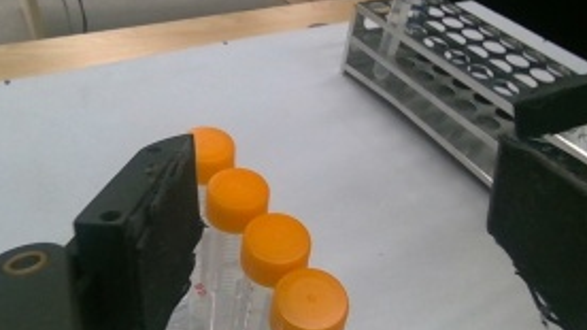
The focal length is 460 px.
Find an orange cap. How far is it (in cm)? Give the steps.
Pixel: (309, 309)
Endpoints: (271, 311), (347, 311)
Apparent span = 347 - 271 = 76 px
Actual span ~ 2.0 cm
Distance from the camera = focal length * actual span / apparent span = 460 * 2.0 / 76 = 12.1 cm
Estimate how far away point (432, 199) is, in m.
0.338
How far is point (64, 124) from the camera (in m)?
0.344
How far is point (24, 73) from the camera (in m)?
0.421
